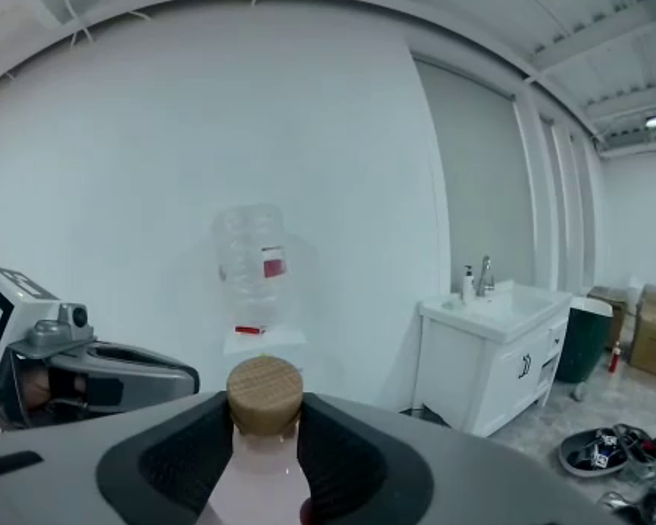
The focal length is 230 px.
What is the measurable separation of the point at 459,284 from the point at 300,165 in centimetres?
128.1

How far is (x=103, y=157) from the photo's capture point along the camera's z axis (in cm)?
72.0

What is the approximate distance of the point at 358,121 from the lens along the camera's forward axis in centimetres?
114.2

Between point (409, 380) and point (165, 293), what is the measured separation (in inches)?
57.80

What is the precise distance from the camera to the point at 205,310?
0.915m

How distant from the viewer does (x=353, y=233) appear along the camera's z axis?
3.737ft

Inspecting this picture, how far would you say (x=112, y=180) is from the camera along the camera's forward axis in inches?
29.32

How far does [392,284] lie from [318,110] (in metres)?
0.969

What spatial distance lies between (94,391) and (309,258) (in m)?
0.999

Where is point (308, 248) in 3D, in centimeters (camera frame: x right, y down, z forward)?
(-9.1, -6.8, 106.7)

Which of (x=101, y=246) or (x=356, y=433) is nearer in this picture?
(x=356, y=433)

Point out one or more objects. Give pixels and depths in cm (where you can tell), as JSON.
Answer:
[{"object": "round wooden cap", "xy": [264, 392], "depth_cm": 8.5}, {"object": "small container", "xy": [263, 492]}]

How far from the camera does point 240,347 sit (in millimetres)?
696

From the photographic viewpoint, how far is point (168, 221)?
33.47 inches

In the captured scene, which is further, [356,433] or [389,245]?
[389,245]

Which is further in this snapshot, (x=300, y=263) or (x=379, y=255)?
(x=379, y=255)

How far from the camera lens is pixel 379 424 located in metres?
0.073

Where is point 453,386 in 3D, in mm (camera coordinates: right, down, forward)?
(679, 617, 1055)
